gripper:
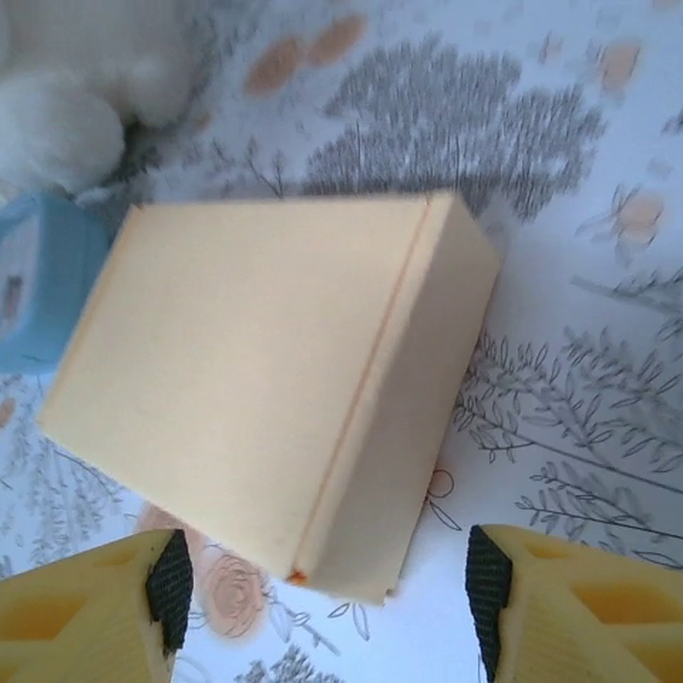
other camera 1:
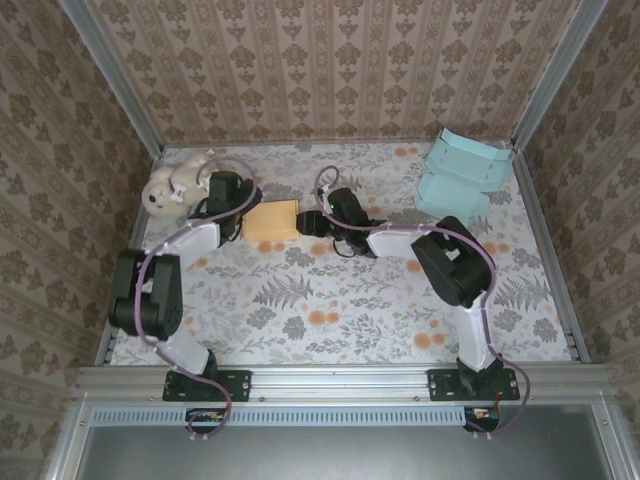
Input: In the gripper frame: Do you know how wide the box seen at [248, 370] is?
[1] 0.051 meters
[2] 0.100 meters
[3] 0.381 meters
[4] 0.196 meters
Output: 2
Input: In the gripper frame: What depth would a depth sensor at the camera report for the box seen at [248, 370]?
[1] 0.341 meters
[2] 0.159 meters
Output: 2
